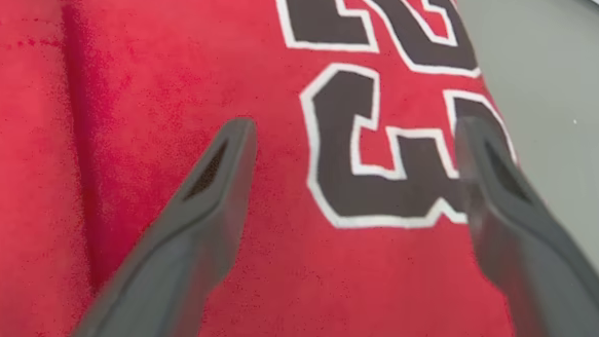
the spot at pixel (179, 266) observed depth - 0.080 meters.
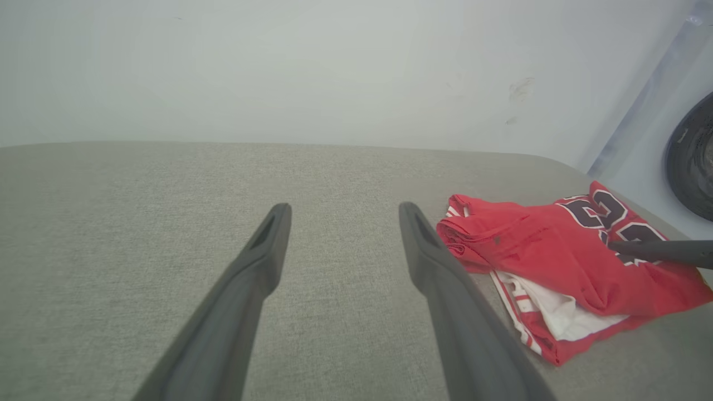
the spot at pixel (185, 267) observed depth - 0.216 meters.
